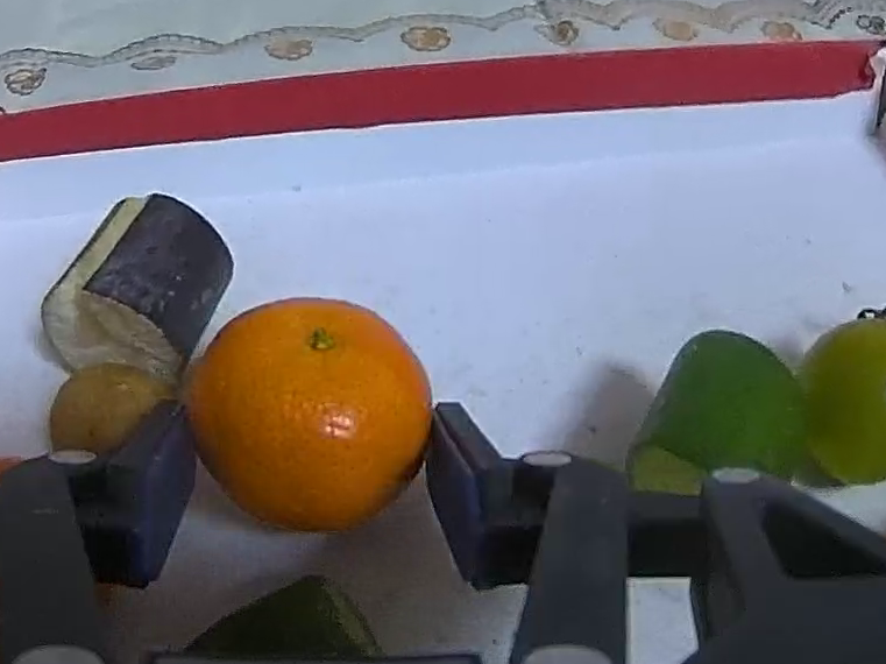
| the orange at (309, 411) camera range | 12.8 centimetres. |
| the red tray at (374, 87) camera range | 23.7 centimetres. |
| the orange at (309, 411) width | 3.9 centimetres. |
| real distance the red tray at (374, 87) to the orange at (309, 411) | 12.7 centimetres. |
